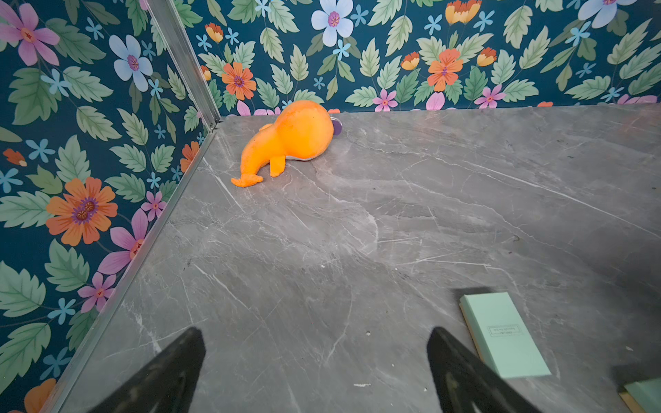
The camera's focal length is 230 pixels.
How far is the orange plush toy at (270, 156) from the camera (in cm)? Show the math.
Actual span ≈ 21.8 cm
Opposite edges: (236, 185), (326, 111)
Span in the image = sqrt((326 - 236)^2 + (185 - 111)^2) = 117 px
Depth = focal length * actual span / span in the image = 230 * 21.8 / 117 = 42.9 cm
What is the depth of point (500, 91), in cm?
52.4
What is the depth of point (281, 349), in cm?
28.9
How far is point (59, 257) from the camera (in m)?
0.334
